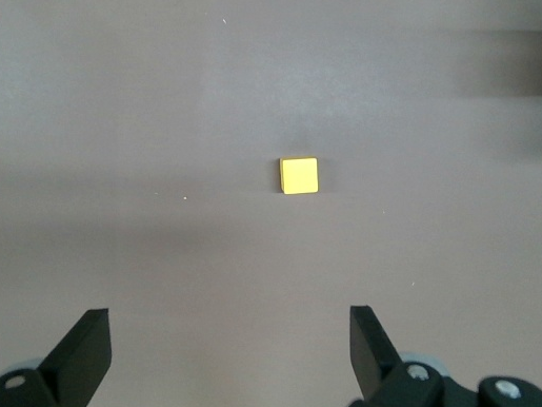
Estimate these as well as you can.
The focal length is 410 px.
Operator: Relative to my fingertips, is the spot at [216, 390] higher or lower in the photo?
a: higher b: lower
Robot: b
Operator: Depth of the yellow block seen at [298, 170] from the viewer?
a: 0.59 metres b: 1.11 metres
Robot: a
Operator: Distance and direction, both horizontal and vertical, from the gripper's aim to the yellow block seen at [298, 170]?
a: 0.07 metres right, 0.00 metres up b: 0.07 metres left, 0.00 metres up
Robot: a
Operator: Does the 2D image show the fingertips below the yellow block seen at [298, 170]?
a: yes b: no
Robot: a
